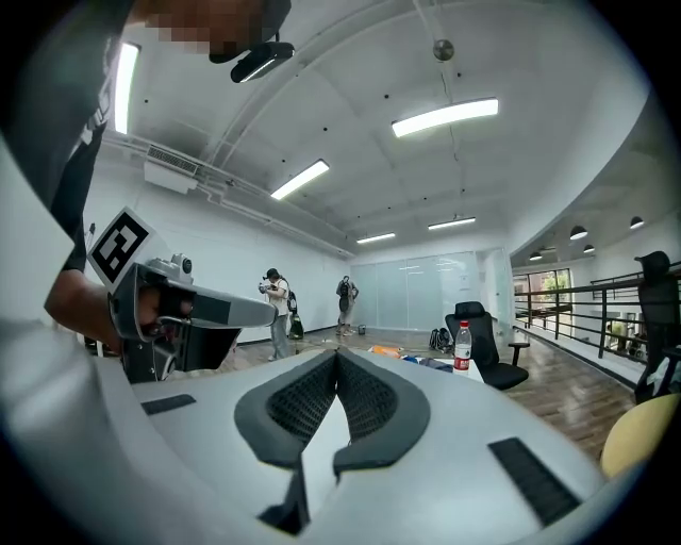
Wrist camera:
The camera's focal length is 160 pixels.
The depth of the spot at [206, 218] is 2.898 m.
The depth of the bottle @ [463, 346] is 0.500 m.
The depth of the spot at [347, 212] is 5.151 m.
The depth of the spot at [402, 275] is 5.429 m.
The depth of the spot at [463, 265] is 4.355 m.
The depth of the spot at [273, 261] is 4.199 m.
